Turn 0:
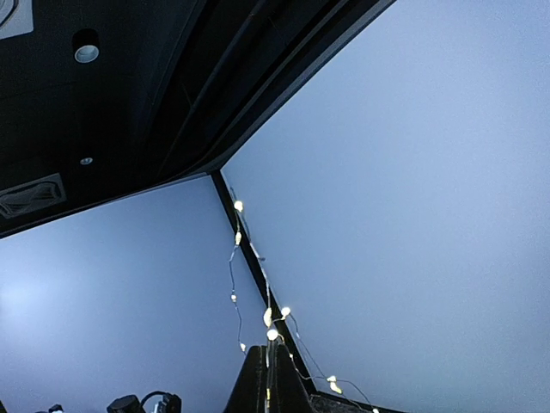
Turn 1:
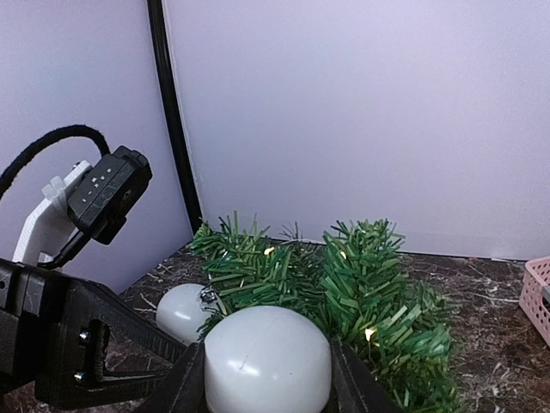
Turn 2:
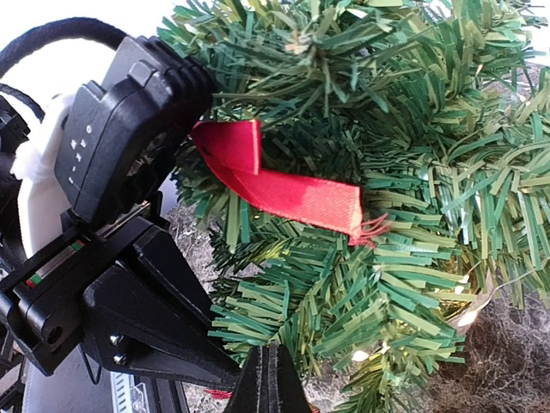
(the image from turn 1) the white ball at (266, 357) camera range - 3.0 inches.
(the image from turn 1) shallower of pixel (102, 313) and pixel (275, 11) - Pixel (102, 313).
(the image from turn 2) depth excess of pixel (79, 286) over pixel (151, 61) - 1.3 inches.
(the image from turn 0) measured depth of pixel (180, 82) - 121.0 inches.
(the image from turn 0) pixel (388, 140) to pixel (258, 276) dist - 27.5 inches.
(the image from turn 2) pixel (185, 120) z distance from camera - 2.9 inches.
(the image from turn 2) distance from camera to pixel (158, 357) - 4.6 inches.
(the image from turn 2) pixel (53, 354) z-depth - 3.5 inches.
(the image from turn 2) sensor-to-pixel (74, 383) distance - 14.3 inches.
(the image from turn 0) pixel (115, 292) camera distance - 31.3 inches.
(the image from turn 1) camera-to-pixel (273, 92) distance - 24.5 inches.
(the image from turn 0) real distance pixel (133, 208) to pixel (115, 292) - 11.0 inches.
